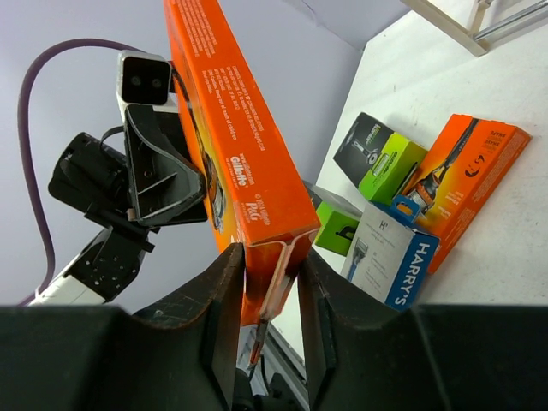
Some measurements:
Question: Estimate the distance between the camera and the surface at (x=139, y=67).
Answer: 29.4 centimeters

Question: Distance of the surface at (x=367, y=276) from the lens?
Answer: 40.1 centimeters

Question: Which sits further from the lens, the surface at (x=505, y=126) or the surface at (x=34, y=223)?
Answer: The surface at (x=34, y=223)

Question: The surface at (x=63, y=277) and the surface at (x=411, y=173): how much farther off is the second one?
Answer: 8.2 centimeters

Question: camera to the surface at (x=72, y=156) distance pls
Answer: 32.1 centimeters

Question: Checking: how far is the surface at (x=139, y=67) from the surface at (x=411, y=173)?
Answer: 33.7 centimeters

